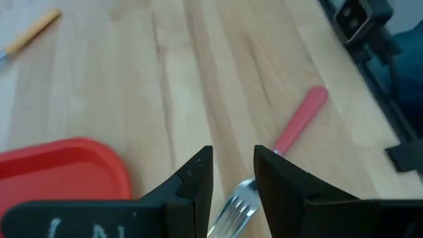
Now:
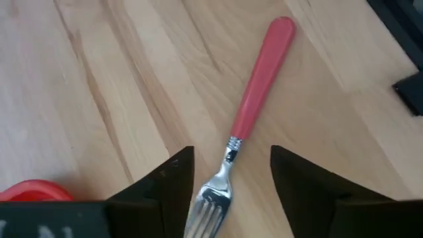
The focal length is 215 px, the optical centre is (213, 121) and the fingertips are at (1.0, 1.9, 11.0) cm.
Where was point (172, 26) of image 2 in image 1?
[241, 65]
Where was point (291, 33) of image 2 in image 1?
[324, 98]
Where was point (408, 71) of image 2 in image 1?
[394, 143]
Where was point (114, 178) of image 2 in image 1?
[156, 161]
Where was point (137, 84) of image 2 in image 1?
[203, 96]
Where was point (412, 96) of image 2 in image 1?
[397, 157]
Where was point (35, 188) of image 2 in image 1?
[87, 147]
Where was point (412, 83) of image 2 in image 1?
[397, 149]
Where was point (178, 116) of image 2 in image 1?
[231, 128]
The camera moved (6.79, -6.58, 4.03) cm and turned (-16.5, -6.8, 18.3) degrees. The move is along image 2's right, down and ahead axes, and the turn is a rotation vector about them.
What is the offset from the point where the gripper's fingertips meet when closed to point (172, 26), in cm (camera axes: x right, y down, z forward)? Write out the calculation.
In image 1: (241, 65)
Lens distortion: small
With the camera's turn undone = (241, 65) rotated by (16.5, 6.8, -18.3) degrees = (240, -21)
Parallax in x = 240 - 172 = 68 px
Pixels from centre = 240 - 213 = 27 px
Depth = (focal length * move right - pixels from centre * move ahead) / parallax = (215 * 6.79 - 27 * 4.03) / 68 = (1459.85 - 108.81) / 68 = 1351.04 / 68 = 19.9 cm
Right of the camera = (x - centre x) * depth / focal length = (172 - 213) * 19.9 / 215 = -3.8 cm
Down from the camera = (y - centre y) * depth / focal length = (26 - 121) * 19.9 / 215 = -8.8 cm
Offset = (right, down, depth) - fingertips = (-3.8, -8.8, 19.9) - (1.0, 1.9, 11.0) = (-4.8, -10.7, 8.9) cm
Is that point where the fingertips would close? no
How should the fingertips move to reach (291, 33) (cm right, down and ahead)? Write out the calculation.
In image 1: (324, 98)
Lens distortion: small
With the camera's turn undone = (324, 98) rotated by (16.5, 6.8, -18.3) degrees = (346, -18)
Parallax in x = 346 - 291 = 55 px
Pixels from centre = 346 - 213 = 133 px
Depth = (focal length * move right - pixels from centre * move ahead) / parallax = (215 * 6.79 - 133 * 4.03) / 55 = (1459.85 - 535.99) / 55 = 923.86 / 55 = 16.8 cm
Right of the camera = (x - centre x) * depth / focal length = (291 - 213) * 16.8 / 215 = 6.1 cm
Down from the camera = (y - centre y) * depth / focal length = (33 - 121) * 16.8 / 215 = -6.9 cm
Offset = (right, down, depth) - fingertips = (6.1, -6.9, 16.8) - (1.0, 1.9, 11.0) = (5.1, -8.8, 5.8) cm
Is that point where the fingertips would close? no
